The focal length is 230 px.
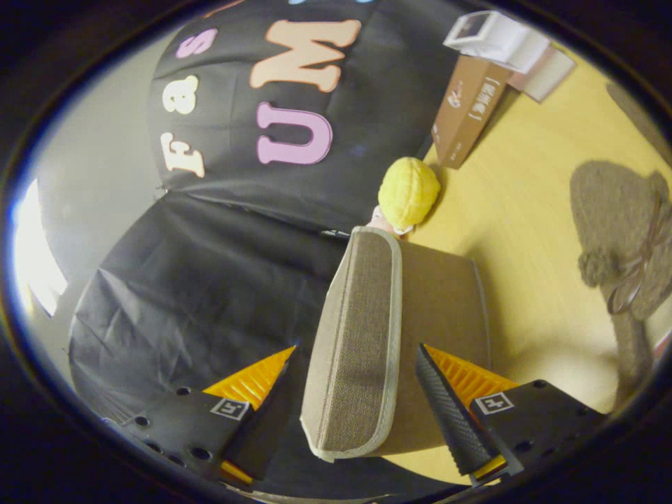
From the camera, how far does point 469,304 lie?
212mm

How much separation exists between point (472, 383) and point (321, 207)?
3.337 feet

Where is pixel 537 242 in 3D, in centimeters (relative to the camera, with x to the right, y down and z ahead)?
(20.7, -1.4, 17.1)

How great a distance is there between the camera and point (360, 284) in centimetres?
18.9

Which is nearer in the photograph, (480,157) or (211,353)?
(480,157)

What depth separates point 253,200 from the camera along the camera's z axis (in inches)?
42.21

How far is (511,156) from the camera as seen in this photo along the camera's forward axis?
220 millimetres

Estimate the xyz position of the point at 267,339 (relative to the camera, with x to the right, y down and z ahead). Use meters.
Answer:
(-0.242, 0.334, 0.707)

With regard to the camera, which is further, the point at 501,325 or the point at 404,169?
the point at 404,169

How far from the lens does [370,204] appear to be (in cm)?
96.9

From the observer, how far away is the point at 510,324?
7.04 inches

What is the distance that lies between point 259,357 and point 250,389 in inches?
27.42

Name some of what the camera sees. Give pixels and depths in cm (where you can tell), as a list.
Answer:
- storage box (447, 308): 20.0 cm
- white box (503, 38)
- yellow plush ball (409, 192): 41.1 cm
- grey-brown knitted shoe (629, 224)
- brown carton (468, 108): 24.6 cm
- yellow wooden table (524, 196): 19.7 cm

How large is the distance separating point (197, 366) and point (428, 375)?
2.674 feet

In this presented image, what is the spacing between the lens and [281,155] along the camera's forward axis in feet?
2.742

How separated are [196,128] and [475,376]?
1.187m

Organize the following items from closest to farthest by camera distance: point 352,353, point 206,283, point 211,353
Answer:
point 352,353 → point 211,353 → point 206,283

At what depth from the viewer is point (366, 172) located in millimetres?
836
